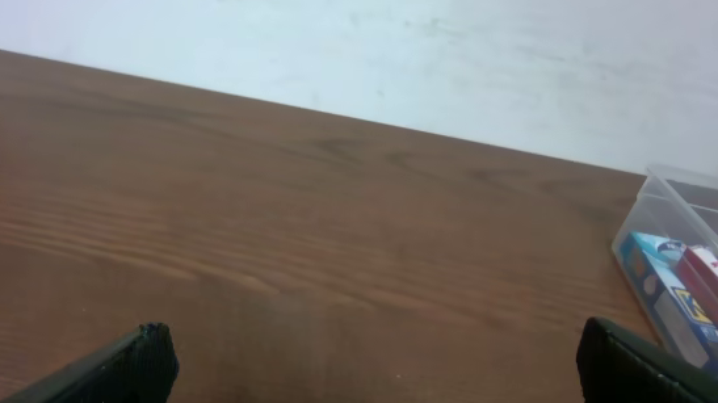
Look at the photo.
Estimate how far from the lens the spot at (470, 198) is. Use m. 0.487 m
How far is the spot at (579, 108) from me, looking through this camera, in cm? 58.4 cm
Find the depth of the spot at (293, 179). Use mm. 454 mm
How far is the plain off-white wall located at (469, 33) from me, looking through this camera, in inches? 21.1 in
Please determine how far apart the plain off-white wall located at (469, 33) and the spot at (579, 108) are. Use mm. 194 mm
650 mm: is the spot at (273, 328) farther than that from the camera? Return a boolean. false
